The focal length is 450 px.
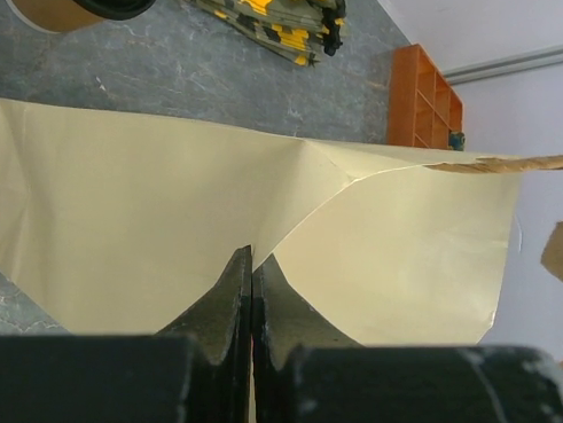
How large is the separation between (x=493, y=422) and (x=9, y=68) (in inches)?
14.55

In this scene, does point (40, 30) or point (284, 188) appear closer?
point (284, 188)

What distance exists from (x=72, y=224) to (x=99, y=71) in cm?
20.6

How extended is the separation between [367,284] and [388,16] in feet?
2.372

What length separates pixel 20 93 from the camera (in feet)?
1.037

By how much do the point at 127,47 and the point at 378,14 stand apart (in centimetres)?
54.9

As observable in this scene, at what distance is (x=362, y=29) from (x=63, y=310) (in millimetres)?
680

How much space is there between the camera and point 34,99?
0.324 metres

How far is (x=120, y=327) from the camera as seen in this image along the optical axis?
0.186 m

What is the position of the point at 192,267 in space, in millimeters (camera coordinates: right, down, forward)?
(-33, 21, 165)

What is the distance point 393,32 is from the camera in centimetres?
84.3

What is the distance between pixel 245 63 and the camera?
0.513m

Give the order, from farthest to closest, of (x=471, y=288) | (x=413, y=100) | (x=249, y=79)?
(x=413, y=100), (x=249, y=79), (x=471, y=288)

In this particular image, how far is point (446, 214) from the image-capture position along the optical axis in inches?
10.06

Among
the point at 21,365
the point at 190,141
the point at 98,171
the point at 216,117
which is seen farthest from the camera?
the point at 216,117

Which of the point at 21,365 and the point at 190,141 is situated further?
the point at 190,141

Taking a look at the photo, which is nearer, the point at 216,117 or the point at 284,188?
the point at 284,188

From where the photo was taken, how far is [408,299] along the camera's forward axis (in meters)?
0.255

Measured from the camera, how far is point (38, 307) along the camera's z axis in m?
0.324

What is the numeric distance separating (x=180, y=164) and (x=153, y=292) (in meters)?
0.052

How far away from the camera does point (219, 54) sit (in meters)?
0.479

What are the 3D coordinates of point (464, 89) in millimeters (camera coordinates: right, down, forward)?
(407, -271, 1012)

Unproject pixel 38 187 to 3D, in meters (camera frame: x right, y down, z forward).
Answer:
(-0.130, -0.013, 0.233)
